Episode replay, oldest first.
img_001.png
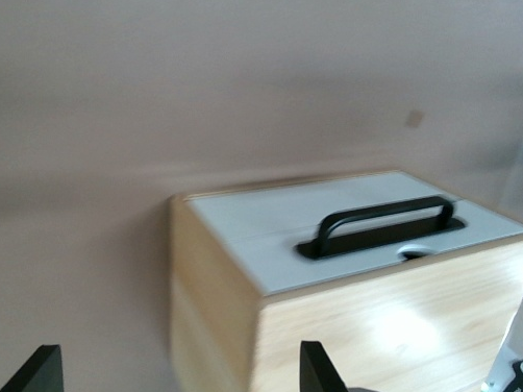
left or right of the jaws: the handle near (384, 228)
right
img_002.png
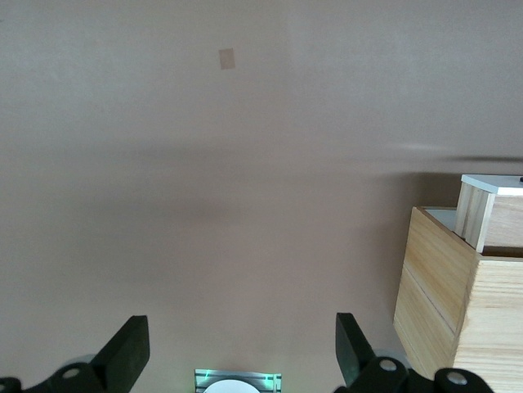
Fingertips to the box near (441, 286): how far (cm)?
39.5 cm
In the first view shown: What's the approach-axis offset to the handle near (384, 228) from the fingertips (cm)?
22.3 cm
